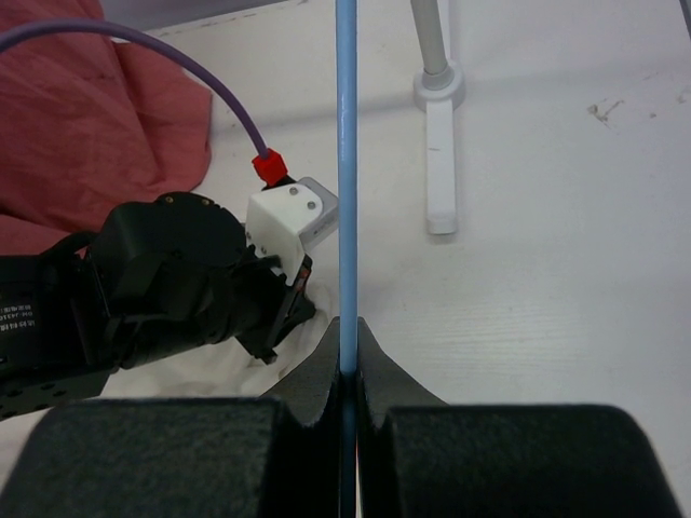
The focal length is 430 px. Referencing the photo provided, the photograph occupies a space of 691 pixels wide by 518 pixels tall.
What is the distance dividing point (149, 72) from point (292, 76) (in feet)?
0.631

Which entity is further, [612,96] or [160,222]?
[612,96]

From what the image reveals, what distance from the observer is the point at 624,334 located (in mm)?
376

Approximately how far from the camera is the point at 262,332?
1.144ft

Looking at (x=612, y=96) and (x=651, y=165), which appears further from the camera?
(x=612, y=96)

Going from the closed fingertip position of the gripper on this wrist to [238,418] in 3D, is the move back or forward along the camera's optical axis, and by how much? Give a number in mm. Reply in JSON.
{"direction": "back", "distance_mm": 116}

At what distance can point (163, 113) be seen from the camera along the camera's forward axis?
0.545m

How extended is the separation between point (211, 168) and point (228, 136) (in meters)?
0.050

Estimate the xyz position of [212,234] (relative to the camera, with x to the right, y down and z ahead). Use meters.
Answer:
(-0.078, -0.017, 0.234)

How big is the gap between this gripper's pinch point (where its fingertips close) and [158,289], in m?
0.132

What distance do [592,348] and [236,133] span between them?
0.479 metres

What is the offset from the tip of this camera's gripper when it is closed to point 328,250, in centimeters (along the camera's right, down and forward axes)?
(-2.7, -3.4, 32.4)

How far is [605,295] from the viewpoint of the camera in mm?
391

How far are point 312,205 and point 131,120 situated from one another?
326 millimetres

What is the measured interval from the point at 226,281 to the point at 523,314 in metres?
0.285

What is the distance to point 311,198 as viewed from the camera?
305 millimetres

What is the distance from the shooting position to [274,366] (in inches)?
17.43

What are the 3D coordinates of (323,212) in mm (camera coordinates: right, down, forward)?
(-22, -38, 304)

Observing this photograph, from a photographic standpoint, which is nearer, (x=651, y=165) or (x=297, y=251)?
(x=297, y=251)

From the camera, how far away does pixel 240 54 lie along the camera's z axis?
60.3cm

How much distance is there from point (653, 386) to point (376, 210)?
12.06 inches

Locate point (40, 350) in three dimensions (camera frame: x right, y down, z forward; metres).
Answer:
(-0.154, 0.041, 0.205)

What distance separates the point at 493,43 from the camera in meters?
0.506

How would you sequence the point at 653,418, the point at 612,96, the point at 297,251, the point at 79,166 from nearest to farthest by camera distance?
the point at 297,251 → the point at 653,418 → the point at 612,96 → the point at 79,166

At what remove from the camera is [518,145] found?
457mm

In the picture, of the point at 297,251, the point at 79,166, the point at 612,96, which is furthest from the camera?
the point at 79,166

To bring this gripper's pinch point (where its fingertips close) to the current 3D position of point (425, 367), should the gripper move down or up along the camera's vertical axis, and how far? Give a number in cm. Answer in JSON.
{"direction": "down", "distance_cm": 8.0}
